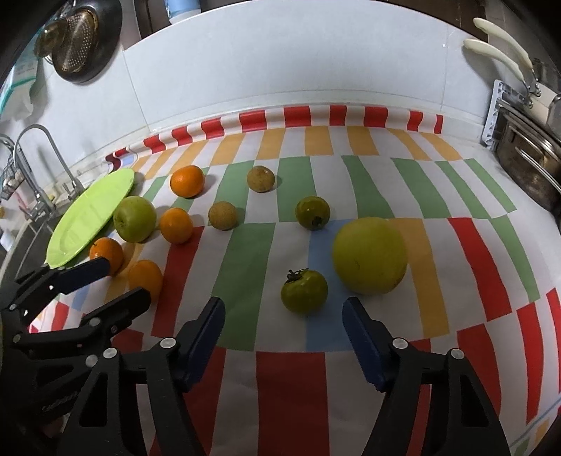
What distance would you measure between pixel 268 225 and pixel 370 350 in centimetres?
13.9

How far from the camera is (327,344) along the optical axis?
12.0 cm

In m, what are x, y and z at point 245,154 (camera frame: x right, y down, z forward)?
(-0.054, -0.122, 0.284)

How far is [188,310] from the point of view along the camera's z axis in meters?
0.144

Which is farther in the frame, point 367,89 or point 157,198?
point 367,89

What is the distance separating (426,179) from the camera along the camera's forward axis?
0.213 meters

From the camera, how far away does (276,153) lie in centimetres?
27.4

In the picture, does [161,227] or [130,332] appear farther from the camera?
[161,227]

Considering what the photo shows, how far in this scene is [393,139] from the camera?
28.3 centimetres

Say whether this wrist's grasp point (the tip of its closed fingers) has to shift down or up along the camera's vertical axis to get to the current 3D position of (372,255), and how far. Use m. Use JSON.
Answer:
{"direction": "up", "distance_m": 0.029}

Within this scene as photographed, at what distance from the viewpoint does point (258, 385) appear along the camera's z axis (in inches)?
4.26

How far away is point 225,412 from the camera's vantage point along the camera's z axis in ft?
0.317

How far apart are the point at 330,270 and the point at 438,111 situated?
0.397 m

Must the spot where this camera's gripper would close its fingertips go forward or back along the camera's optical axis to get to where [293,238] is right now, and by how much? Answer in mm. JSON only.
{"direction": "forward", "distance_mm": 48}

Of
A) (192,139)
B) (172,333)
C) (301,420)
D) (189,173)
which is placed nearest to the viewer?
(301,420)

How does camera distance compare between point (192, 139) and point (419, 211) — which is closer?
point (419, 211)

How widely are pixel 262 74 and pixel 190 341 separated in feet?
1.225

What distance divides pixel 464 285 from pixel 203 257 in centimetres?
22.0

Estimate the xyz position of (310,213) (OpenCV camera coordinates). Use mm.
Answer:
(21, -22, 167)

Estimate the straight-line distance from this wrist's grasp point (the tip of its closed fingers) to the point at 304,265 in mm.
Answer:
38

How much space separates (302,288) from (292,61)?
1.122 ft

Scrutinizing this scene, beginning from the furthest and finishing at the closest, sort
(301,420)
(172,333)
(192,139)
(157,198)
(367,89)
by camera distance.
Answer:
(192,139) > (367,89) > (157,198) > (172,333) > (301,420)

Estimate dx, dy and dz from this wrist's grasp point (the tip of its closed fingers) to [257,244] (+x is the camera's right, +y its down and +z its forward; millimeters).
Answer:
(-22, -34, 48)

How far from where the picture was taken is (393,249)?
0.111 meters

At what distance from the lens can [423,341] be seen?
0.109 m

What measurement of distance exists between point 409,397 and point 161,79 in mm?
480

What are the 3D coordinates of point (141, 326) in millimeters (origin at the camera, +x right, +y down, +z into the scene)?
(-115, 68, 137)
